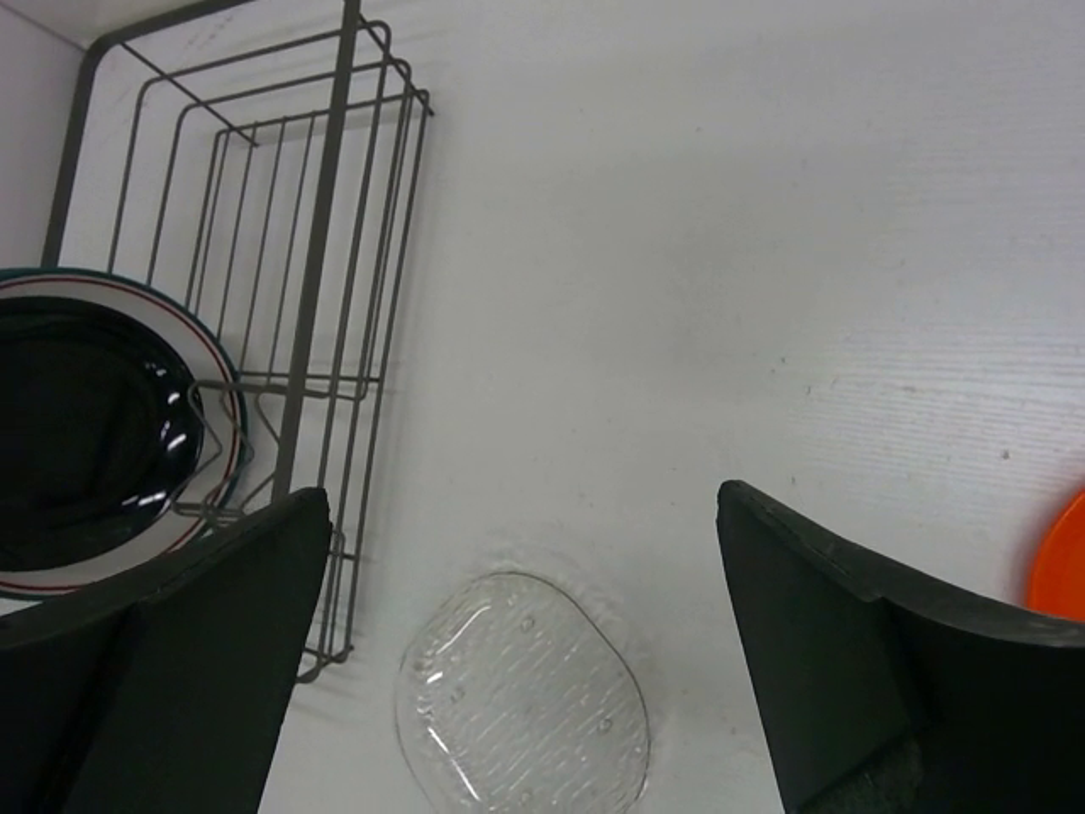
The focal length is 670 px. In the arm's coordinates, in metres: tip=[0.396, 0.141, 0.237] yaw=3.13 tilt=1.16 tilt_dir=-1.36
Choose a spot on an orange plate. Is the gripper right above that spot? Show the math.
Orange plate: at (1057, 584)
Where the gripper would land: (725, 535)
Offset right in the image: about 0.128 m
Offset up in the image: about -0.024 m
Image right, in the arm's axes = (cos(yaw), sin(yaw)) = (cos(3.13), sin(3.13)) = (-1.000, 0.012)
Image up, in the arm's axes = (-sin(yaw), cos(yaw)) = (-0.012, -1.000)
Move = offset right * image right + offset up * image up = 0.128 * (-1.000, 0.012) + (-0.024) * (-0.012, -1.000) = (-0.128, 0.026) m
New position = tip + move = (0.396, 0.141) + (-0.128, 0.026) = (0.268, 0.167) m
Distance to move = sqrt((-0.128)^2 + 0.026^2) = 0.131 m
Lined up (within 0.02 m)? 0.131 >= 0.02, so no
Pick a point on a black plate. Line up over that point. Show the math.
Black plate: at (104, 431)
Where the gripper would land: (725, 535)
Offset right in the image: about -0.366 m
Offset up in the image: about 0.072 m
Image right, in the arm's axes = (cos(yaw), sin(yaw)) = (cos(3.13), sin(3.13)) = (-1.000, 0.012)
Image up, in the arm's axes = (-sin(yaw), cos(yaw)) = (-0.012, -1.000)
Move = offset right * image right + offset up * image up = -0.366 * (-1.000, 0.012) + 0.072 * (-0.012, -1.000) = (0.365, -0.076) m
New position = tip + move = (0.396, 0.141) + (0.365, -0.076) = (0.761, 0.065) m
Distance to move = sqrt(0.365^2 + (-0.076)^2) = 0.373 m
Already lined up (within 0.02 m)? 0.373 >= 0.02, so no
